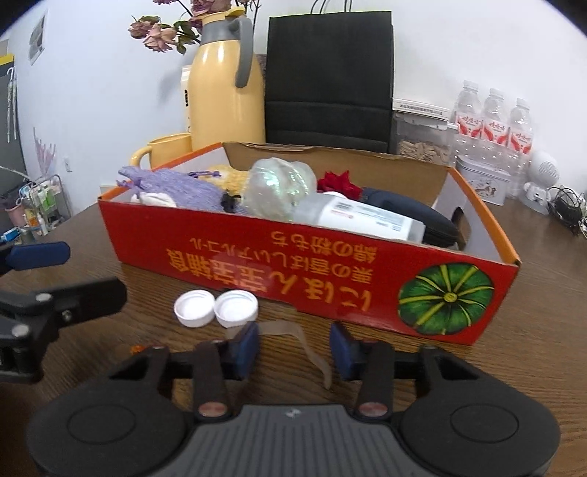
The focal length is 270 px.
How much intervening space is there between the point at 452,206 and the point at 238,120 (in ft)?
1.143

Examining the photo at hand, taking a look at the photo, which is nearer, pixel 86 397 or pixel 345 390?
pixel 86 397

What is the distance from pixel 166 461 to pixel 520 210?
23.49 inches

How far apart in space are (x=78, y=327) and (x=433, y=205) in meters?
0.411

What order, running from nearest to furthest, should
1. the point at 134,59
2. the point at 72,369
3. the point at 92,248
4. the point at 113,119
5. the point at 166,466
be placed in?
the point at 166,466 → the point at 72,369 → the point at 92,248 → the point at 134,59 → the point at 113,119

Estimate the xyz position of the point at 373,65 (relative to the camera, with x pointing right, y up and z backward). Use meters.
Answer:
(0.139, 0.351, -0.371)

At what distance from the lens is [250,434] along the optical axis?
0.047 metres

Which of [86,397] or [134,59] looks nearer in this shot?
[86,397]

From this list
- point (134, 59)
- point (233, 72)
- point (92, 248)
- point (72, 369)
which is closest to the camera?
point (72, 369)

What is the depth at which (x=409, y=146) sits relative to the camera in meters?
0.421

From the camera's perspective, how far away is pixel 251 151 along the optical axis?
364 mm

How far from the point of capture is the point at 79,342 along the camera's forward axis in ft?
0.505

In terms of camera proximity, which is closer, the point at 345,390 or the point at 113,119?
the point at 345,390

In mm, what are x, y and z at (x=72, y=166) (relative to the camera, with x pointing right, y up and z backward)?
(-1217, 541, -1049)

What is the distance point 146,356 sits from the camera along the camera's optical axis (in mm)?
78

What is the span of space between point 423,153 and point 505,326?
1.157 ft

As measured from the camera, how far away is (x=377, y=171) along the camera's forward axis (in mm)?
323

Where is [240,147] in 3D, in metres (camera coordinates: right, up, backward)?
(-0.078, 0.170, -0.365)

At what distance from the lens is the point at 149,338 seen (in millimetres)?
165

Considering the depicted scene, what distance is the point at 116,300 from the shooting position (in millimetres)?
117

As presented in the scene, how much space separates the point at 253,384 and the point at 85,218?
403 millimetres

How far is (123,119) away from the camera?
2.538 ft
